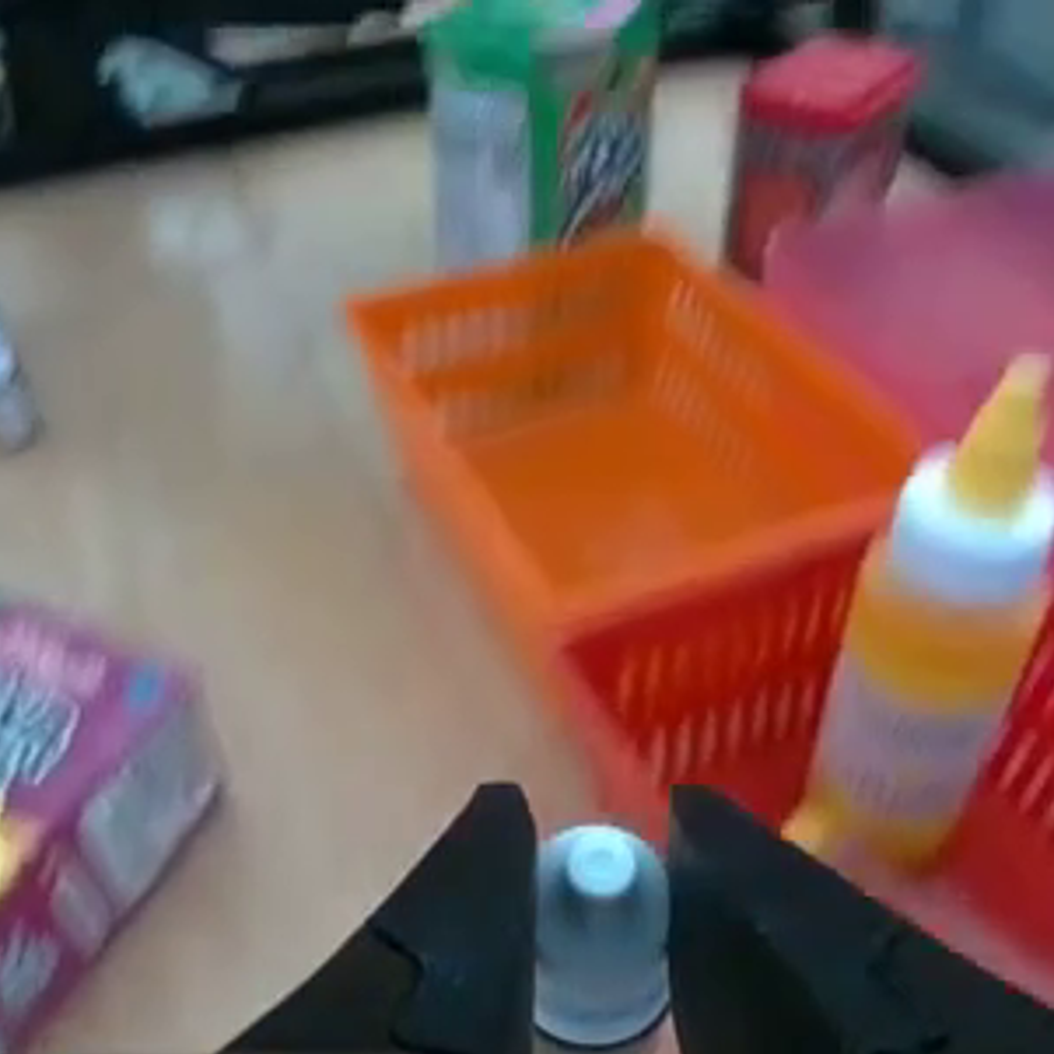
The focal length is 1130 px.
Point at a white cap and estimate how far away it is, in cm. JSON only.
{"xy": [600, 873], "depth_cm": 9.4}
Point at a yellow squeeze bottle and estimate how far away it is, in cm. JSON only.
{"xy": [950, 593], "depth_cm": 19.7}
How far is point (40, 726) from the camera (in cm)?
24.3
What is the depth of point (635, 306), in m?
0.375
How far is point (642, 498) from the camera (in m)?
0.356
